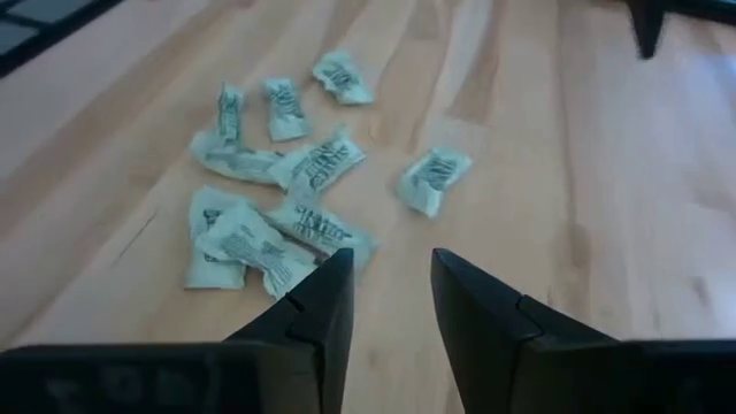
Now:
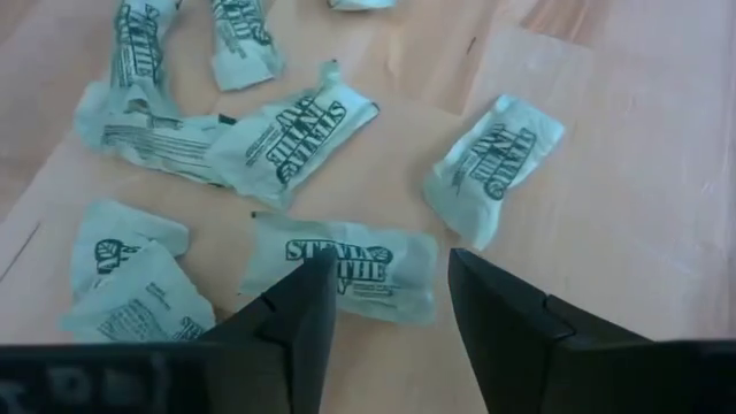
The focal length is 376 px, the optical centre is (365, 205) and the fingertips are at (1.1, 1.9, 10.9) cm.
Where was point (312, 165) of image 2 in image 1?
[330, 179]
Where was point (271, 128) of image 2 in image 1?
[307, 157]
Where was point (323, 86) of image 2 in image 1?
[336, 138]
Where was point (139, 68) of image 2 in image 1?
[231, 124]
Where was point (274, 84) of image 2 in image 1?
[305, 138]
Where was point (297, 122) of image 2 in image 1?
[321, 155]
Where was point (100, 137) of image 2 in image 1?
[204, 158]
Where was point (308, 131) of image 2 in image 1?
[328, 161]
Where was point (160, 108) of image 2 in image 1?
[240, 146]
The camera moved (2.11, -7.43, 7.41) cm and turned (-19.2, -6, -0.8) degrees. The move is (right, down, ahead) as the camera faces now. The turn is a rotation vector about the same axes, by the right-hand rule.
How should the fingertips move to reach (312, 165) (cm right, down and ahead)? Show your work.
Same point in image 1: (330, 179)
Lens distortion: small
Corrected for the turn = (330, 179) rotated by (19.2, 6, 0.8) degrees = (370, 44)
Disparity in y = 44 - 165 = -121 px
Pixels from centre = 44 - 205 = -161 px
Depth = (focal length · move down - pixels from centre · move ahead) / disparity = (376 · (-7.43) - (-161) · 7.41) / (-121) = (-2793.68 - (-1193.01)) / (-121) = -1600.67 / (-121) = 13.2 cm
Right of the camera = (x - centre x) · depth / focal length = (312 - 365) · 13.2 / 376 = -1.9 cm
Down from the camera = (y - centre y) · depth / focal length = (165 - 205) · 13.2 / 376 = -1.4 cm
From the fingertips = (right, down, depth) - fingertips = (-1.9, -1.4, 13.2) - (1.1, 1.9, 10.9) = (-3.0, -3.3, 2.3) cm
Between the fingers? no
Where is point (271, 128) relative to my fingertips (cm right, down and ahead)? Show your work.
Same point in image 1: (307, 157)
Lens distortion: small
Corrected for the turn = (307, 157) rotated by (19.2, 6, 0.8) degrees = (345, 18)
Disparity in y = 18 - 128 = -110 px
Pixels from centre = 18 - 205 = -187 px
Depth = (focal length · move down - pixels from centre · move ahead) / disparity = (376 · (-7.43) - (-187) · 7.41) / (-110) = (-2793.68 - (-1385.67)) / (-110) = -1408.01 / (-110) = 12.8 cm
Right of the camera = (x - centre x) · depth / focal length = (271 - 365) · 12.8 / 376 = -3.2 cm
Down from the camera = (y - centre y) · depth / focal length = (128 - 205) · 12.8 / 376 = -2.6 cm
From the fingertips = (right, down, depth) - fingertips = (-3.2, -2.6, 12.8) - (1.1, 1.9, 10.9) = (-4.3, -4.5, 1.9) cm
Between the fingers? no
